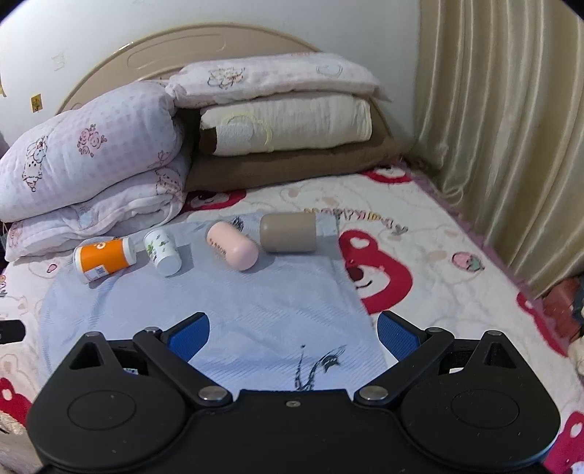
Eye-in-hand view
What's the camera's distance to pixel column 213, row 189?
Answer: roughly 721 millimeters
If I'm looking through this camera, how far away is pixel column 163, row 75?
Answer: roughly 779 millimeters
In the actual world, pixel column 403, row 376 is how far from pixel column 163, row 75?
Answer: roughly 1131 millimeters
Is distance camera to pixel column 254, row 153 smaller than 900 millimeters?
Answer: yes
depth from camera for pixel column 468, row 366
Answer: roughly 61 millimeters
